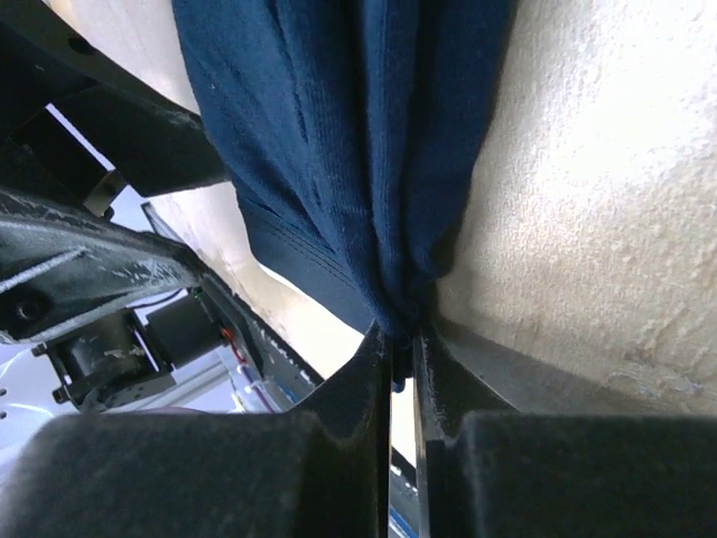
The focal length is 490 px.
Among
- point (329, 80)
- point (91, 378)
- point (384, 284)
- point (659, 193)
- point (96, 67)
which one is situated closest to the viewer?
point (659, 193)

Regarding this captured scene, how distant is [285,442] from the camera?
34mm

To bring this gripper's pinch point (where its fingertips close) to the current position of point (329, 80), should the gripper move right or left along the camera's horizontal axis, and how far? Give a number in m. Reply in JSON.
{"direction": "left", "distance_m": 0.019}

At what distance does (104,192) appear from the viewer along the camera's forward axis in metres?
0.234

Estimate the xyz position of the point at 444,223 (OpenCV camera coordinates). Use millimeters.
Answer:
(19, -10, 106)

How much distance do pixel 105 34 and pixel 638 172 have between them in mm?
390

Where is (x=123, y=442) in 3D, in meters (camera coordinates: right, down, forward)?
(-0.016, 0.012, 0.035)

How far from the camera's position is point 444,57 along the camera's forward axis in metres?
0.079

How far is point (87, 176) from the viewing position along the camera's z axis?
0.234 meters

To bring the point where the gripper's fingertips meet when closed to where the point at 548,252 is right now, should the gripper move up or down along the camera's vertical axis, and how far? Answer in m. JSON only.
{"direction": "up", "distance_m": 0.021}

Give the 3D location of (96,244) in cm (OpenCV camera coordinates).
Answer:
(-8.0, -0.7, 15.9)

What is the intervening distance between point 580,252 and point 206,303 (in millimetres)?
454

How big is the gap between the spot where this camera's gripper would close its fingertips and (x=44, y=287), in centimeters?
13.0

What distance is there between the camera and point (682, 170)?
0.200 feet

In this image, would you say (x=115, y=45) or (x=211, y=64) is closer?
(x=211, y=64)

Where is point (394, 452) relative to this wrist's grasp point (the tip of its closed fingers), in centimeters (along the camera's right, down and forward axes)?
(0.5, 7.6, 9.8)

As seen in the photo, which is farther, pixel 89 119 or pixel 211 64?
pixel 89 119

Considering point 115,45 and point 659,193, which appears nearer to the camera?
point 659,193

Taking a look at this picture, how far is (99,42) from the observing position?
1.289 feet

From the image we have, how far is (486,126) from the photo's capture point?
88mm

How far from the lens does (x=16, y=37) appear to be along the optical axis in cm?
18.6

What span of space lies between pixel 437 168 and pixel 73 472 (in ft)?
0.254

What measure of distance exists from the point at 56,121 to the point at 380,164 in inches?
7.59

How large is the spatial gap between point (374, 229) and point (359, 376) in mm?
32

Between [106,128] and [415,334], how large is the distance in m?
0.158

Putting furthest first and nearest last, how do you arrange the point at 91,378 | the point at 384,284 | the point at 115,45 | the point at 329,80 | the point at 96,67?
1. the point at 91,378
2. the point at 115,45
3. the point at 96,67
4. the point at 384,284
5. the point at 329,80

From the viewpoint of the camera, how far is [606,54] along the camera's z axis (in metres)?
0.063
